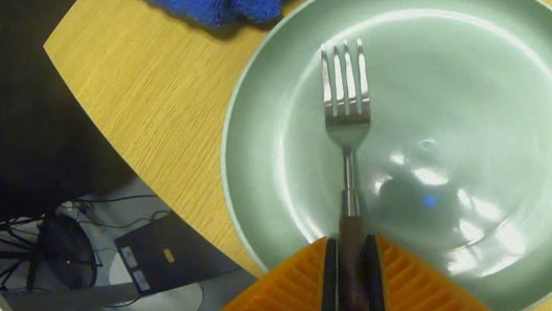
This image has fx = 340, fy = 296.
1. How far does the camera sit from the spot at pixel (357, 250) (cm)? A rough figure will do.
14 centimeters
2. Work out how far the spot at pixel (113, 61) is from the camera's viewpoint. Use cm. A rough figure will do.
25 centimeters
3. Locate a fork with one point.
(346, 100)
